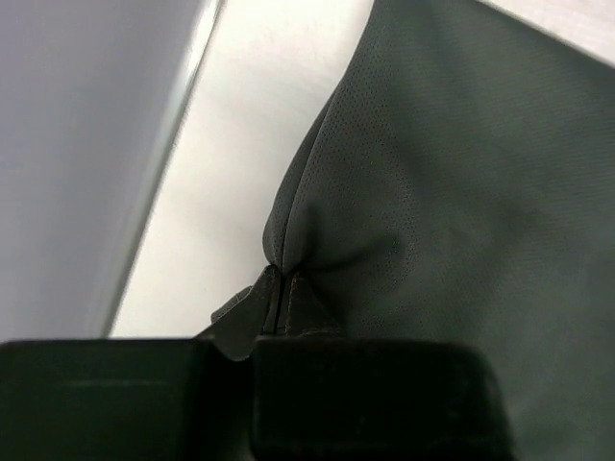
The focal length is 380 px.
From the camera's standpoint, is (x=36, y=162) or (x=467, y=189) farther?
(x=36, y=162)

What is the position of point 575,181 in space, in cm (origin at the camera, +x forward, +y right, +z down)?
(14.2, 10.5, -2.0)

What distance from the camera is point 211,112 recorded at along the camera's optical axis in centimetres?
19.2

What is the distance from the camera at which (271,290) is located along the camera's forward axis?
0.375 ft

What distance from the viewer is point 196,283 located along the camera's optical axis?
215mm

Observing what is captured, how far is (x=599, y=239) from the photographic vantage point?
0.143m

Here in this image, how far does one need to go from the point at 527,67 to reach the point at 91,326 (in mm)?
278

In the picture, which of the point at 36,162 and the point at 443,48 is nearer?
the point at 443,48

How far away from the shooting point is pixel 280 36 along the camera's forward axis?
0.175 metres

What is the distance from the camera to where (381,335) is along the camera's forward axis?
16.4cm

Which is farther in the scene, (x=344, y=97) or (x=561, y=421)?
(x=561, y=421)

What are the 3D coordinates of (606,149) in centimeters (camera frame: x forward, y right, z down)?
(13.7, 11.3, -3.1)

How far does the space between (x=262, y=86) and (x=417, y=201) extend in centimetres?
9.3

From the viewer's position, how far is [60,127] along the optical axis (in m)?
0.197

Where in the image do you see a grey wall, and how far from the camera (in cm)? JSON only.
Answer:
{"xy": [77, 144], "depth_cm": 20.1}

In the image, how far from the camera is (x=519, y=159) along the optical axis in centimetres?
14.6

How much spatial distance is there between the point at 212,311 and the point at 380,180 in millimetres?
124

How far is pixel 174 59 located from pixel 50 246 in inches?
5.10
